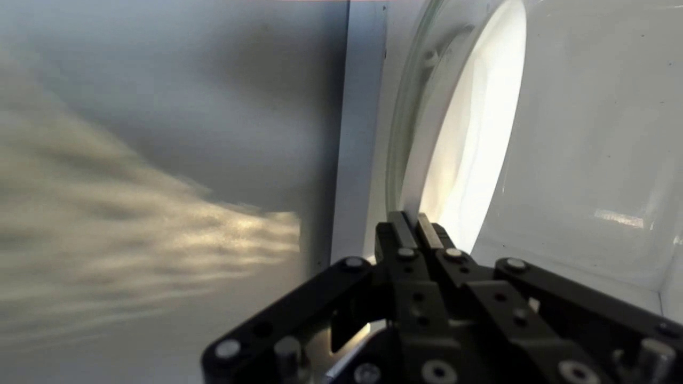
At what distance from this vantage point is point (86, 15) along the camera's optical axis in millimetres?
131

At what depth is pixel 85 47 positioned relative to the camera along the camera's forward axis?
0.13 metres

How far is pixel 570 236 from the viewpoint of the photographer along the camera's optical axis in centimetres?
40.7

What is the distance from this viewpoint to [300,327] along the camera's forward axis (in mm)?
92

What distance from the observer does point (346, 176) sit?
0.24m

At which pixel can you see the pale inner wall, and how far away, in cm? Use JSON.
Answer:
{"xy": [602, 133], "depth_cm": 37.7}

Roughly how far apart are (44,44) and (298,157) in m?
0.14

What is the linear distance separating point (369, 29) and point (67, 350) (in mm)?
214

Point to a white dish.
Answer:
(482,122)

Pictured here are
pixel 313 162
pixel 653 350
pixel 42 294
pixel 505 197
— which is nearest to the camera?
pixel 653 350

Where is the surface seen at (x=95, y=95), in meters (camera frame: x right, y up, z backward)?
(-0.092, 0.036, -0.139)

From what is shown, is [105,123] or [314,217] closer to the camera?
[105,123]

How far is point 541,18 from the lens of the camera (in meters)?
0.38

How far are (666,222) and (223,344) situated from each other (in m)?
0.44

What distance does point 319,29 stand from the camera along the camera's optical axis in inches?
8.68

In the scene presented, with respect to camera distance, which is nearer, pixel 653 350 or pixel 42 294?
pixel 653 350

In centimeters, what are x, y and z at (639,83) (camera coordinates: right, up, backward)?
(29.0, 10.4, -35.0)

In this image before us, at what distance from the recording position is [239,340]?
3.37 inches

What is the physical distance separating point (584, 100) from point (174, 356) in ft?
1.42

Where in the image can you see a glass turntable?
(398, 133)
